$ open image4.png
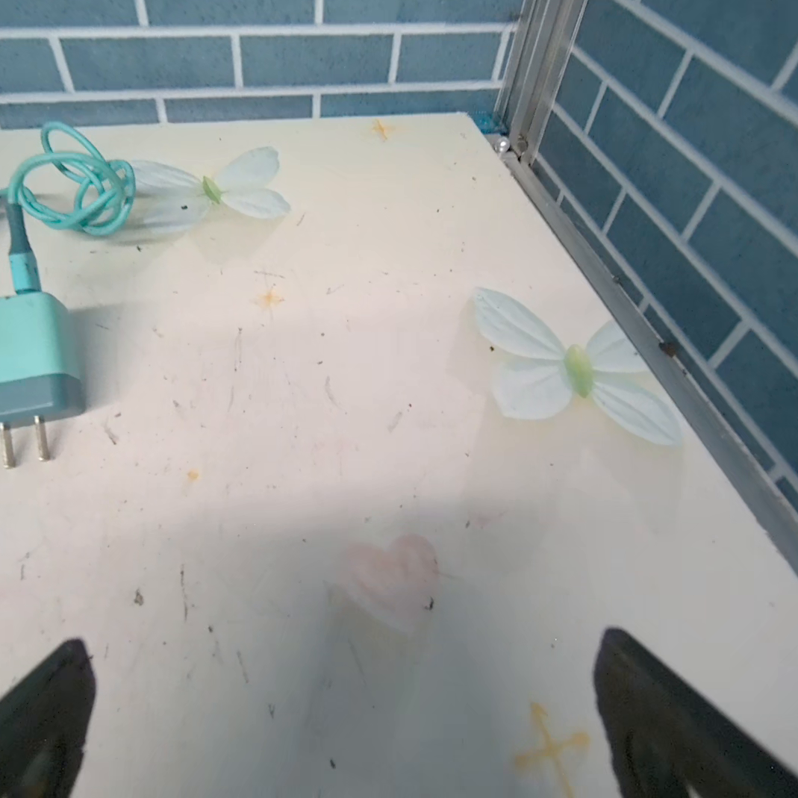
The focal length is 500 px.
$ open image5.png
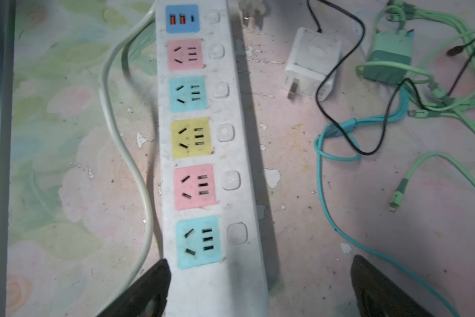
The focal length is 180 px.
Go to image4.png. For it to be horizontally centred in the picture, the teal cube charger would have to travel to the right.
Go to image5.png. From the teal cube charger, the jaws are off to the left as seen in the photo.
